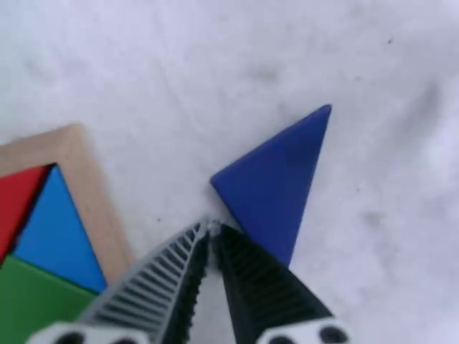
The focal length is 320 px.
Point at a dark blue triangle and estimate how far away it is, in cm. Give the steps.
Pixel: (276, 179)
Opposite edges: (230, 164), (310, 186)
Apparent size = sqrt((310 - 230)**2 + (186 - 164)**2) = 83 px
Physical size ~ 2.9 cm
Distance = focal length * physical size / apparent size = 320 * 2.9 / 83 = 11.2 cm
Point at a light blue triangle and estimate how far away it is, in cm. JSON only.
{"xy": [54, 232], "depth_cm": 10.5}
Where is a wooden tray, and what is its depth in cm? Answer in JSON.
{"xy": [86, 185], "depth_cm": 10.4}
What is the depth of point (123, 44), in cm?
10.5
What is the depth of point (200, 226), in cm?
11.5
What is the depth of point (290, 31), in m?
0.106
